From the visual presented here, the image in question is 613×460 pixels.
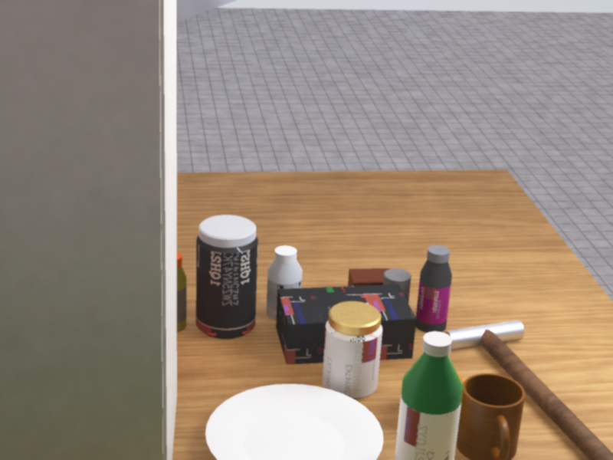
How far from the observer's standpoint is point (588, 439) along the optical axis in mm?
1298

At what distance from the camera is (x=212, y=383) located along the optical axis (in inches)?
55.56

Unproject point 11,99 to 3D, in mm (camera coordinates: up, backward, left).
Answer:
(112, -956, 252)

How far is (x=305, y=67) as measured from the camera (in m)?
4.87

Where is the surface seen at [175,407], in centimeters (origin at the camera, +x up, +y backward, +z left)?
(-21.1, -132.9, 15.6)

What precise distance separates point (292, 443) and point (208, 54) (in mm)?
3844

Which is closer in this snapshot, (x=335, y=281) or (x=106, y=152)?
(x=106, y=152)

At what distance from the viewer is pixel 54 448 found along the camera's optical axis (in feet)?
3.64

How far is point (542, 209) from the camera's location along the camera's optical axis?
3561mm

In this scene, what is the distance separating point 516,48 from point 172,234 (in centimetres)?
435.9

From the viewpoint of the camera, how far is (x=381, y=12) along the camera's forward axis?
5.82 meters

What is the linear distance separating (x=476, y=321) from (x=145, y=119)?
2.496ft

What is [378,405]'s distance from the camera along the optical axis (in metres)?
1.38

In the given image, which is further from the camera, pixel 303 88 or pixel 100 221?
pixel 303 88

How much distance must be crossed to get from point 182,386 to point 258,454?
0.17m

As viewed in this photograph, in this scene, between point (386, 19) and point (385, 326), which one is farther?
point (386, 19)

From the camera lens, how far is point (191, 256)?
1734mm
